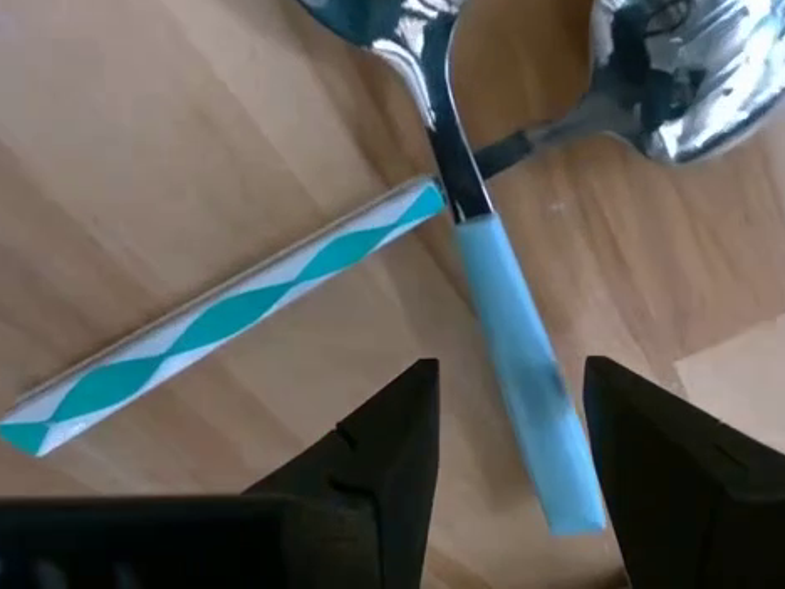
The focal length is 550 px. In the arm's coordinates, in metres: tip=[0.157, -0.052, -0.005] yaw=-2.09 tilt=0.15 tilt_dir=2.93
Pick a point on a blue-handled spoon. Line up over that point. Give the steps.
Blue-handled spoon: pixel (495, 321)
Going straight down, the gripper lands at: (514, 369)
Offset right in the picture ≈ -0.004 m
Offset up in the picture ≈ 0.011 m
Picture right, in the arm's axes = (cos(yaw), sin(yaw)) = (cos(-2.09), sin(-2.09)) = (-0.496, -0.868)
Picture up, in the arm's axes = (-sin(yaw), cos(yaw)) = (0.868, -0.496)
Move = offset right × picture right + offset up × picture up = -0.004 × (-0.496, -0.868) + 0.011 × (0.868, -0.496) = (0.012, -0.002) m
New position = tip + move = (0.157, -0.052) + (0.012, -0.002) = (0.169, -0.054) m
Length of the move = √(0.012² + (-0.002)²) = 0.012 m
Already lined up (within 0.02 m)? 0.012 < 0.02, so yes
